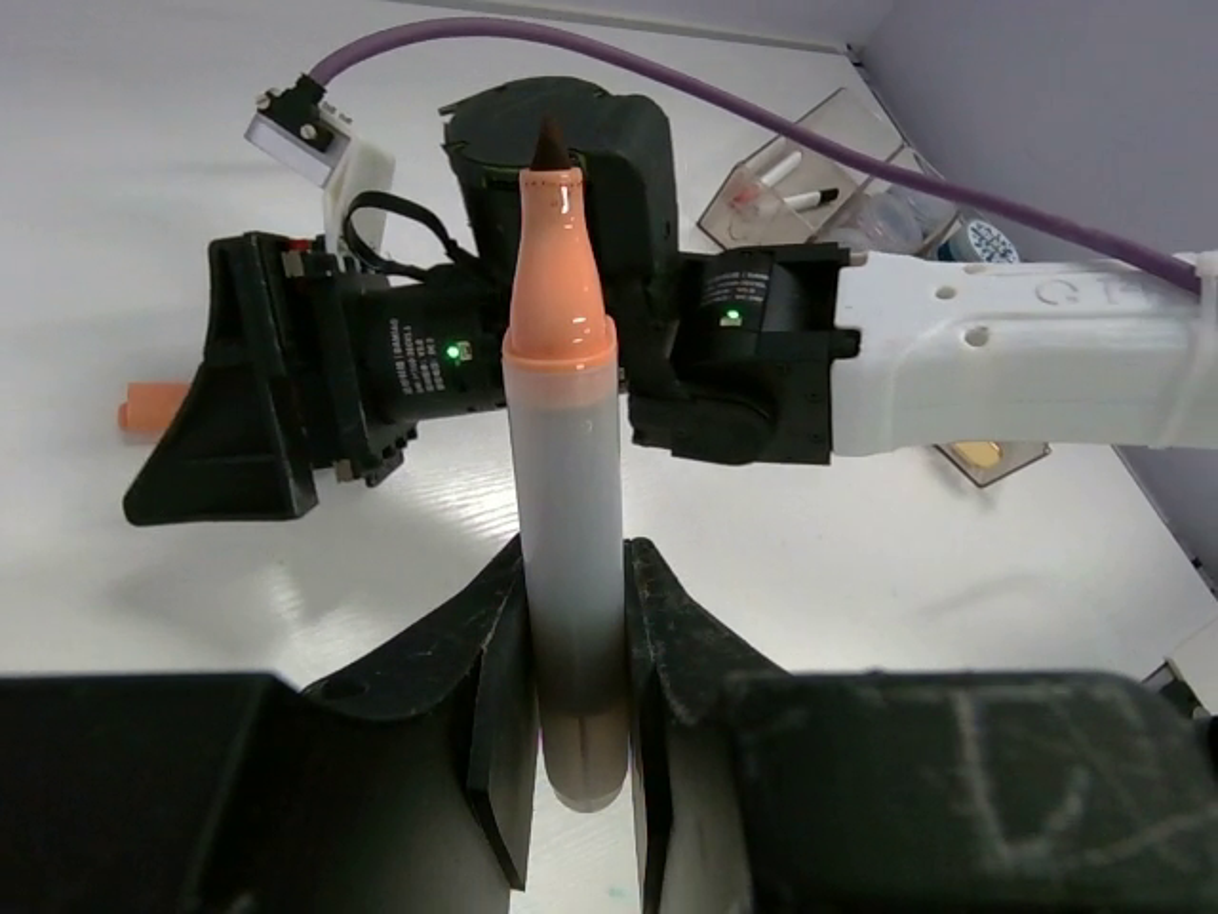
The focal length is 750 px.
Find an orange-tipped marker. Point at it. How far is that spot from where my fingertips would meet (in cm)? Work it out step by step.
Where the fingertips would meet: pixel (585, 549), depth ≈ 14.9 cm
Orange-tipped marker: pixel (155, 400), depth ≈ 34.3 cm
Forward = object depth - fingertip depth = 34.3 - 14.9 = 19.4 cm
Right of the fingertips ≈ -20.7 cm
Down from the fingertips ≈ -4.7 cm
Straight-line distance = √(forward² + right² + down²) = √(19.4² + (-20.7)² + (-4.7)²) = 28.8 cm
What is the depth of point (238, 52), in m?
0.480
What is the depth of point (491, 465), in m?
0.422
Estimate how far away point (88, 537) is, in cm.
32.3
